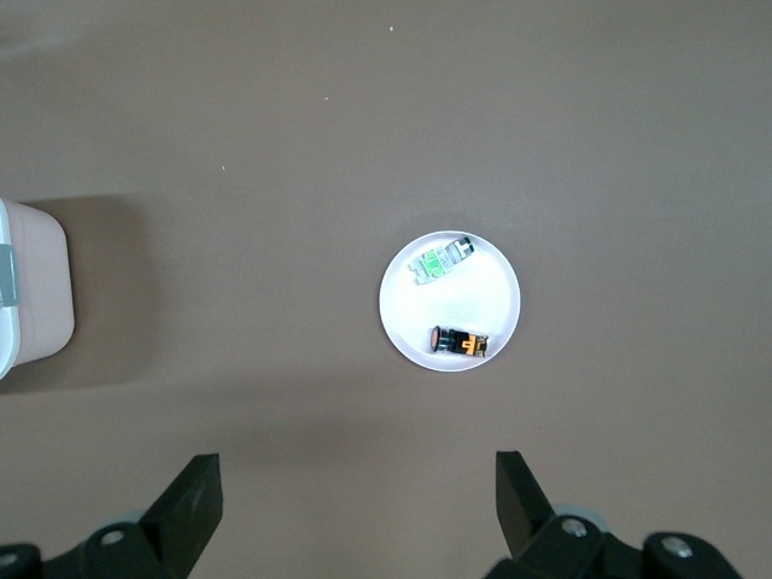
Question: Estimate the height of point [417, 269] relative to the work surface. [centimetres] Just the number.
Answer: 1.7

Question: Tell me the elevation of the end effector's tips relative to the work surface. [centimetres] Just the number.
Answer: 46.6

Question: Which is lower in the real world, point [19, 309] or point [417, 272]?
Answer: point [417, 272]

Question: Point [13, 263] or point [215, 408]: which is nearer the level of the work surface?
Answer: point [215, 408]

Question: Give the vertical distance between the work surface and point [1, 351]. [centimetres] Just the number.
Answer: 15.2

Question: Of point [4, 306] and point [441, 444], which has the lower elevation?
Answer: point [441, 444]

